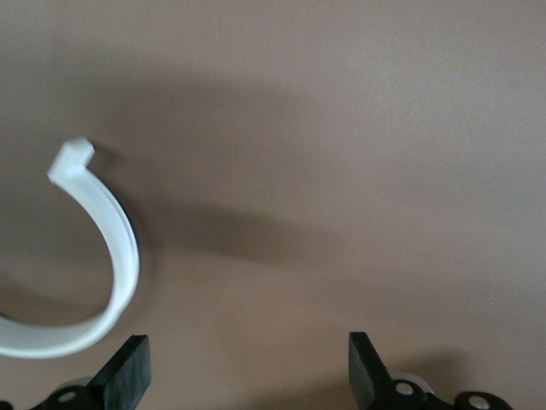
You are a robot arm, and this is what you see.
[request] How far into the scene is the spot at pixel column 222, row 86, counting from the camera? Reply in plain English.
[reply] 22.0 centimeters, roughly.
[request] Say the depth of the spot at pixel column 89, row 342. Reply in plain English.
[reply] Roughly 26.1 centimeters from the viewpoint.
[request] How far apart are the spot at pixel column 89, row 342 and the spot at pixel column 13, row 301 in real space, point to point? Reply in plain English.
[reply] Around 7.2 centimeters.
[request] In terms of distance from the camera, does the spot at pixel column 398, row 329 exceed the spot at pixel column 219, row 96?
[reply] yep
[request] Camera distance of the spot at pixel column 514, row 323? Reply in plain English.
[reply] Around 27.4 centimeters.
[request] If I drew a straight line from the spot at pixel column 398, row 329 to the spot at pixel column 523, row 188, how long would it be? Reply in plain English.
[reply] My estimate is 13.8 centimeters.
